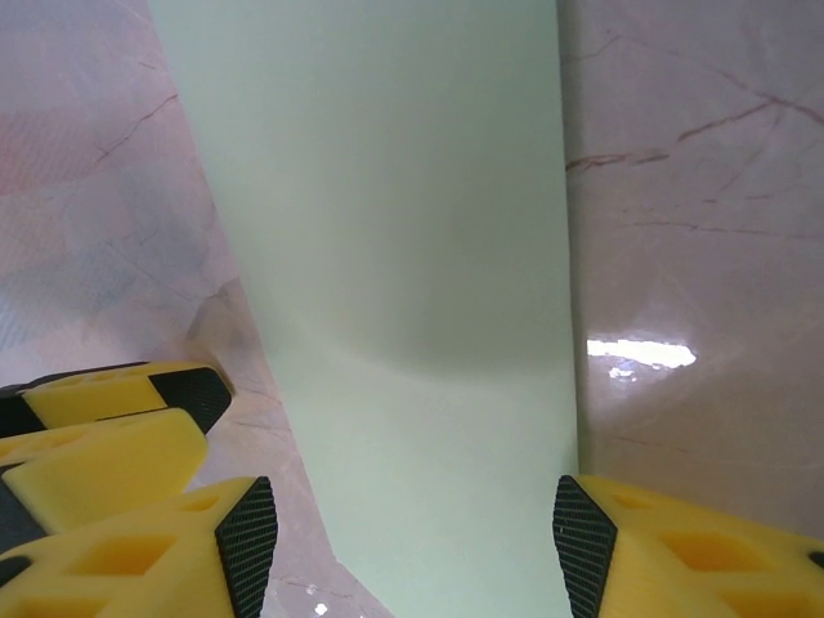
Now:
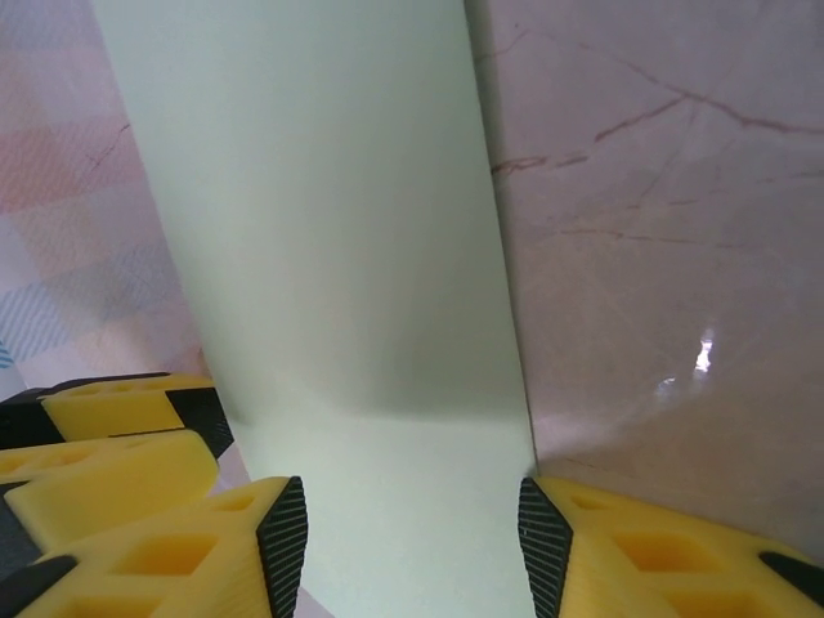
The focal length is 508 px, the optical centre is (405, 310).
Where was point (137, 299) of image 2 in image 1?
[137, 293]
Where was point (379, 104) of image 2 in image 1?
[452, 100]
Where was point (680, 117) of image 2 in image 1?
[765, 120]
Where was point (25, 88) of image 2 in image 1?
[21, 72]
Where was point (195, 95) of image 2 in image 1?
[238, 86]
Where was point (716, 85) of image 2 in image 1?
[804, 92]
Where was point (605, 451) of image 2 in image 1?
[658, 428]
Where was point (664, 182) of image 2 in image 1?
[744, 178]
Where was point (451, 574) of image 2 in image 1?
[479, 556]
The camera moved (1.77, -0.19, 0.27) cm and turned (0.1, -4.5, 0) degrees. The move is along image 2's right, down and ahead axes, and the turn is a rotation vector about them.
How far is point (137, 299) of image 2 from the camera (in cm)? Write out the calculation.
Same point in image 1: (137, 293)
Lens distortion: small
With the camera's turn undone = (137, 293) rotated by (-0.1, 4.5, 0) degrees = (186, 294)
Disparity in x = 186 - 137 = 49 px
Pixels from centre = 186 - 405 = -219 px
Depth = (focal length * move right - pixels from centre * move ahead) / disparity = (508 * 1.77 - (-219) * 0.27) / 49 = (899.16 - (-59.13)) / 49 = 958.29 / 49 = 19.6 cm
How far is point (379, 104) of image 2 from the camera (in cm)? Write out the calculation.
Same point in image 1: (452, 100)
Lens distortion: small
With the camera's turn undone = (452, 100) rotated by (-0.1, 4.5, 0) degrees = (493, 99)
Disparity in x = 493 - 379 = 114 px
Pixels from centre = 493 - 405 = 88 px
Depth = (focal length * move right - pixels from centre * move ahead) / disparity = (508 * 1.77 - 88 * 0.27) / 114 = (899.16 - 23.76) / 114 = 875.4 / 114 = 7.7 cm
